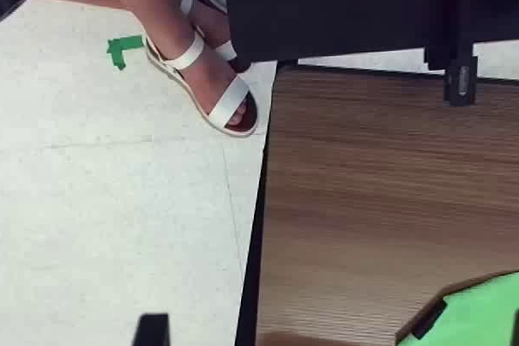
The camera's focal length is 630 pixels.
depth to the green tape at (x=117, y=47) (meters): 1.263
